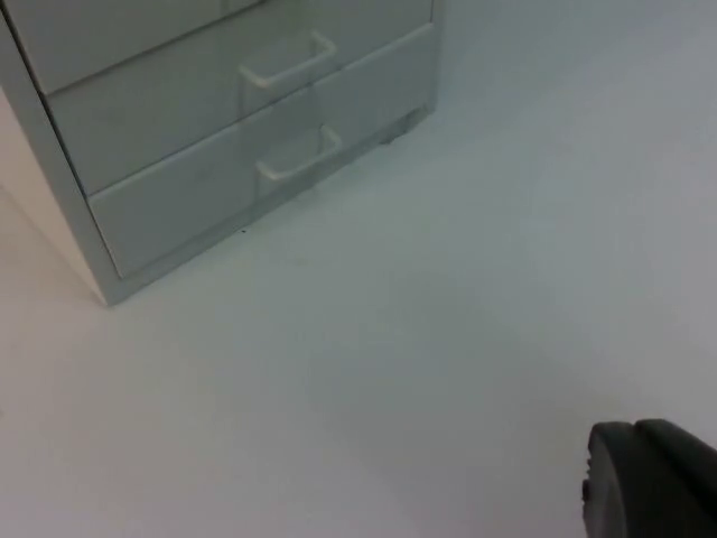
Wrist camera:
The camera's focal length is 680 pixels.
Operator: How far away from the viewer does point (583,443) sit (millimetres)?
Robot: 426
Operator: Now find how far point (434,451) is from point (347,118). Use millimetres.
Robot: 279
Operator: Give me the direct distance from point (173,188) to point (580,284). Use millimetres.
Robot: 301
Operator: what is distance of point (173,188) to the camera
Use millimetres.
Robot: 472
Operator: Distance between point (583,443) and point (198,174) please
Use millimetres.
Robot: 310
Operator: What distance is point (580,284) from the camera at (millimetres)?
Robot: 510
